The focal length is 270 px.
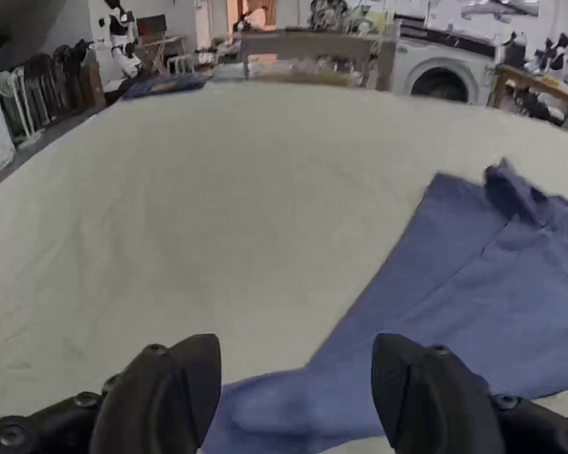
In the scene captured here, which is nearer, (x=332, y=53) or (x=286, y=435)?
(x=286, y=435)

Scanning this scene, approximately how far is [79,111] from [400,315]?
15.669ft

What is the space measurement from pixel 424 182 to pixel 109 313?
0.445 meters

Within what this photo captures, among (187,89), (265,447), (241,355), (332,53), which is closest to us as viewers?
(265,447)

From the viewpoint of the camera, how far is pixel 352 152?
0.453m

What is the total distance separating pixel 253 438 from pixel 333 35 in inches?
62.07

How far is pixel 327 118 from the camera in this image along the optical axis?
0.589 m

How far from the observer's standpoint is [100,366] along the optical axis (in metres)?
0.175

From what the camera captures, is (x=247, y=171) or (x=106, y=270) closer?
(x=106, y=270)

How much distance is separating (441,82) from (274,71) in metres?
1.155

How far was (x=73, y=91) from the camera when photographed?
308.8 cm

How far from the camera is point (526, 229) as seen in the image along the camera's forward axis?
292mm

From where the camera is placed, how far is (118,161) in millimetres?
427

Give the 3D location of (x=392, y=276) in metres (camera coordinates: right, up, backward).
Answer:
(0.108, -0.050, -0.256)

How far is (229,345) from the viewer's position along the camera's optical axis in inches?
8.03

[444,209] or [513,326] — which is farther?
[444,209]

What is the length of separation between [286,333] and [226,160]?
0.984ft

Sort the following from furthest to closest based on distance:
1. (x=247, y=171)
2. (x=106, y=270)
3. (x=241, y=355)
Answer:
(x=247, y=171) > (x=106, y=270) > (x=241, y=355)

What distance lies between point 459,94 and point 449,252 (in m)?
1.438

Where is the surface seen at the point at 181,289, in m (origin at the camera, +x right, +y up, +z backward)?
(-0.096, -0.059, -0.242)

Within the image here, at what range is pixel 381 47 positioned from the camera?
47.97 inches

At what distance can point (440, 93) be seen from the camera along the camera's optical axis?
1228 mm

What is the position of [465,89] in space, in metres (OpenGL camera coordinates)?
(1.005, 0.757, -1.159)
